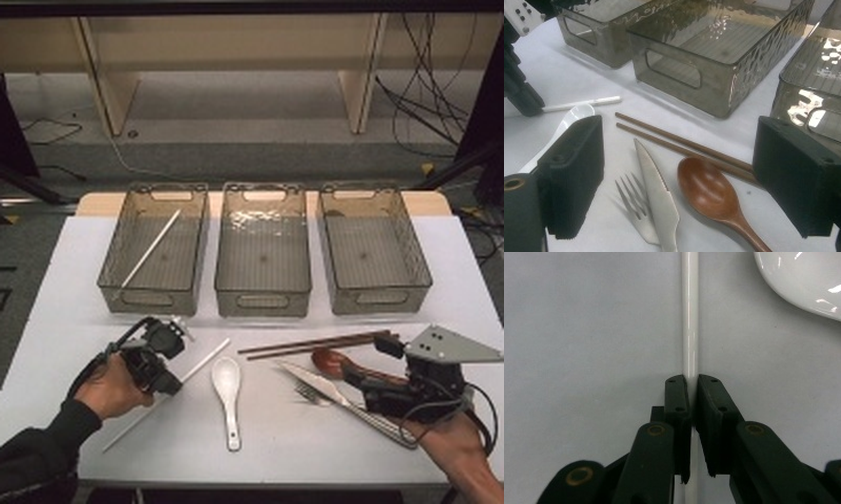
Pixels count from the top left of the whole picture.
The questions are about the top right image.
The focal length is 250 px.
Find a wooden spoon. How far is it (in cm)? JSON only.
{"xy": [717, 198], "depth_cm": 20.6}
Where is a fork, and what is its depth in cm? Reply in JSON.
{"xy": [635, 202], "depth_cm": 22.8}
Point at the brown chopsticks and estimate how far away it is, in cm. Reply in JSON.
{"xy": [683, 143], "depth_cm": 27.3}
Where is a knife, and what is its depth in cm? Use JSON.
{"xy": [660, 190], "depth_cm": 21.8}
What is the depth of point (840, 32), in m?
0.379
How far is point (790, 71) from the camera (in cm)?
25.5
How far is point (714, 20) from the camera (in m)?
0.467
